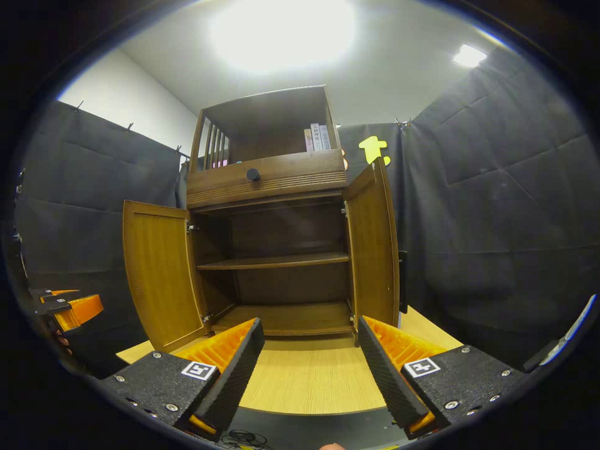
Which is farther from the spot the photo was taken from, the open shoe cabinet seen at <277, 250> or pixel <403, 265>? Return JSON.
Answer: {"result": "open shoe cabinet seen at <277, 250>"}
